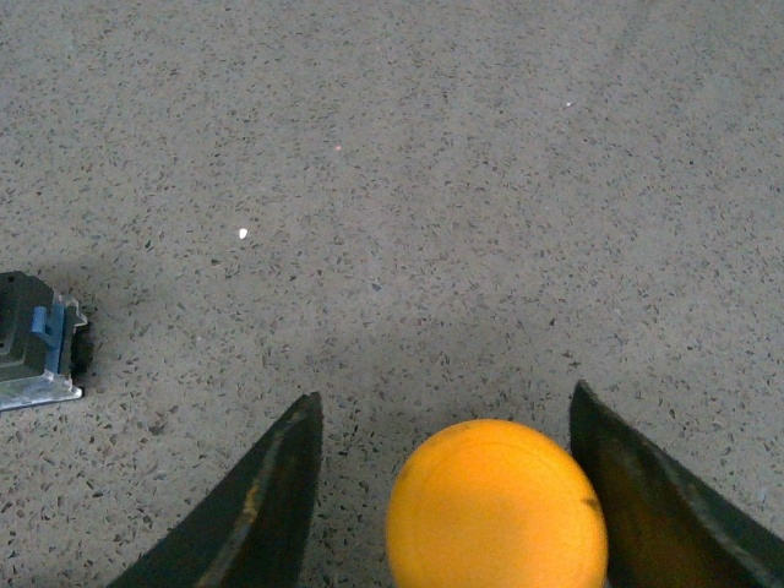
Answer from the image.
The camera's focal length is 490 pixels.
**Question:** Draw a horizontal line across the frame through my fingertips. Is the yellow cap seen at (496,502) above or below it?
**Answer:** below

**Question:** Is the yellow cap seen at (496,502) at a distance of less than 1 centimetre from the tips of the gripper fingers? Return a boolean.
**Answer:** false

